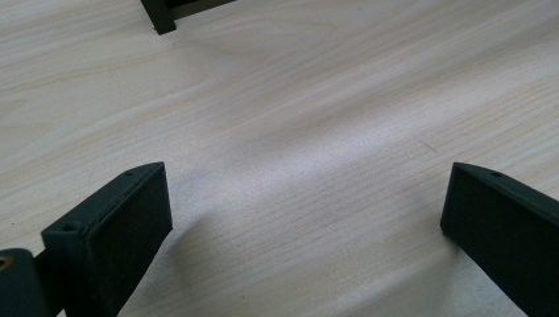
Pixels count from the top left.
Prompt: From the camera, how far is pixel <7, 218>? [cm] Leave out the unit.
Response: 15.3

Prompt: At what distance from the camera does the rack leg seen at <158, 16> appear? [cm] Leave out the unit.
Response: 21.8

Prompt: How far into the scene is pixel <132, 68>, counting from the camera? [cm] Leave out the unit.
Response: 20.7

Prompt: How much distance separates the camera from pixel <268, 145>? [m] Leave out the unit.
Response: 0.164

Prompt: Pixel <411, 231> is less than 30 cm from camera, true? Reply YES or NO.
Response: YES.

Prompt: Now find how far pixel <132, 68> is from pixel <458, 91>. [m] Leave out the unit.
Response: 0.221

